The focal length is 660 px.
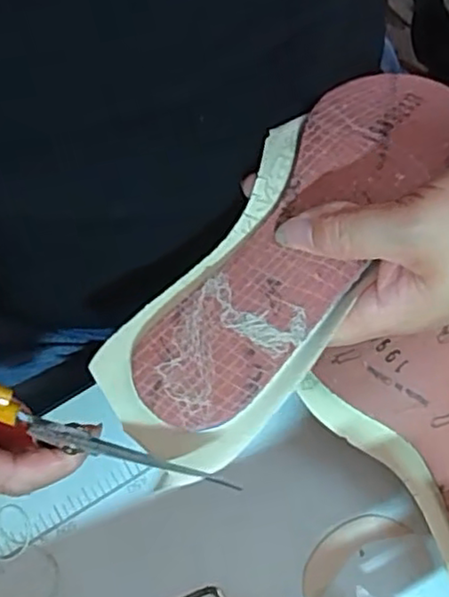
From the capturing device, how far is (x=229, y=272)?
29.5 centimetres

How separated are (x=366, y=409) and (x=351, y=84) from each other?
0.169 metres

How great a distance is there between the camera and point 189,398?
0.888 feet

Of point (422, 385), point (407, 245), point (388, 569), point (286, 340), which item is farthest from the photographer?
point (388, 569)

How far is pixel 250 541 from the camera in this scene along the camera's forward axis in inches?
15.43

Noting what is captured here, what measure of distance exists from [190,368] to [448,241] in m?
0.115

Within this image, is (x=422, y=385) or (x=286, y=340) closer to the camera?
(x=286, y=340)

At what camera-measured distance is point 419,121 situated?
0.316 meters

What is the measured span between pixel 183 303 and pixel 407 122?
0.446 ft

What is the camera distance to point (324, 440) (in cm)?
40.7

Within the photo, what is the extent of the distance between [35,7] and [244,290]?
216 millimetres

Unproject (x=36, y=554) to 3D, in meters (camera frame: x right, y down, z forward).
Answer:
(-0.115, 0.156, 0.396)

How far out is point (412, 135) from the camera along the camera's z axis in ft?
1.007

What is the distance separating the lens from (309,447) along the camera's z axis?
16.02 inches

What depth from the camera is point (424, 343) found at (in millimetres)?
345

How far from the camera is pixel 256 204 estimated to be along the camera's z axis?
12.06 inches

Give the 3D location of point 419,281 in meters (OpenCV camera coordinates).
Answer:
(0.077, -0.007, 0.257)

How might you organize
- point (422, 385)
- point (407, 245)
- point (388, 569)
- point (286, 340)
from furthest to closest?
point (388, 569)
point (422, 385)
point (286, 340)
point (407, 245)

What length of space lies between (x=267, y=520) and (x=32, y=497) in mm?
145

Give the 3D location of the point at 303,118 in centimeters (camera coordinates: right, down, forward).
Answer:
(3.8, -8.6, 32.0)

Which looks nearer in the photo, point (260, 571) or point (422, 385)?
point (422, 385)

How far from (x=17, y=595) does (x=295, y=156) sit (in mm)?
303

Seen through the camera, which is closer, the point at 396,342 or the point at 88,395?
the point at 396,342
